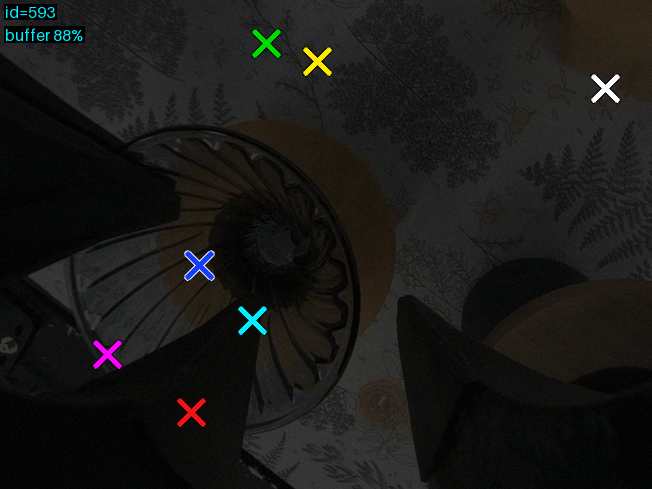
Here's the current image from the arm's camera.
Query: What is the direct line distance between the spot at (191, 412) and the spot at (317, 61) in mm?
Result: Approximately 267 mm.
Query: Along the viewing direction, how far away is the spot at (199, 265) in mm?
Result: Approximately 203 mm.
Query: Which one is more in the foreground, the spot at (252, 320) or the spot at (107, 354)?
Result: The spot at (252, 320).
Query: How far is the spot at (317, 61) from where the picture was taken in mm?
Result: Approximately 295 mm.
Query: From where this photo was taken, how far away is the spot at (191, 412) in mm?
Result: Approximately 75 mm.
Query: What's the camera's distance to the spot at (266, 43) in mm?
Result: Approximately 298 mm.
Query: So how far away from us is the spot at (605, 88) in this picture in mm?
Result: Approximately 266 mm.
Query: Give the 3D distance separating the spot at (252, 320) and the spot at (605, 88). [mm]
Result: Approximately 264 mm.
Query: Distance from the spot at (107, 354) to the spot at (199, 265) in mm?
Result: Approximately 53 mm.
